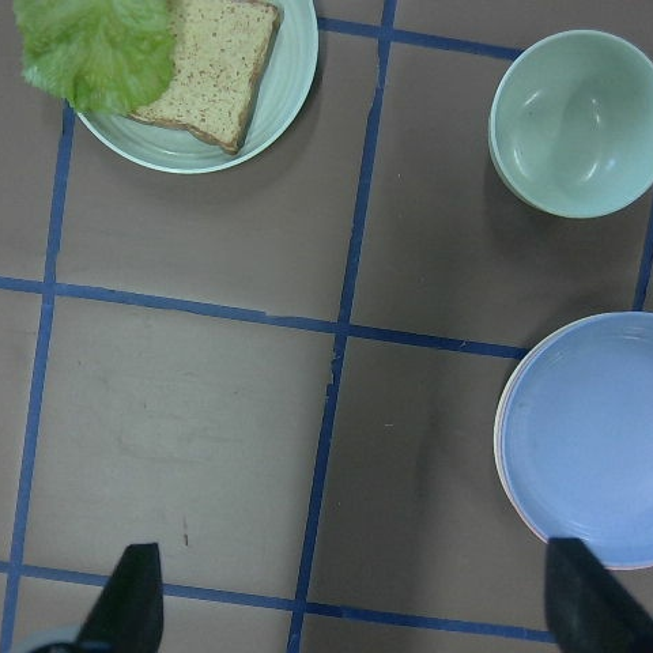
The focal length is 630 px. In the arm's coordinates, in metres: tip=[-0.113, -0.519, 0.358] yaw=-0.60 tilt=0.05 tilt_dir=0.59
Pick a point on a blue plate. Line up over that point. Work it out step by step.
Blue plate: at (615, 411)
Spot straight below the gripper: (308, 370)
Offset right in the image: about 0.256 m
Offset up in the image: about -0.037 m
Image right, in the arm's axes = (cos(yaw), sin(yaw)) = (cos(-0.60), sin(-0.60)) = (0.825, -0.565)
Image up, in the arm's axes = (-sin(yaw), cos(yaw)) = (0.565, 0.825)
Move = offset right * image right + offset up * image up = 0.256 * (0.825, -0.565) + (-0.037) * (0.565, 0.825) = (0.190, -0.175) m
Goal = tip + move = (-0.113, -0.519) + (0.190, -0.175) = (0.077, -0.694) m
Distance to move = sqrt(0.190^2 + (-0.175)^2) = 0.258 m
Lined up before moving (within 0.02 m)? 0.258 >= 0.02, so no
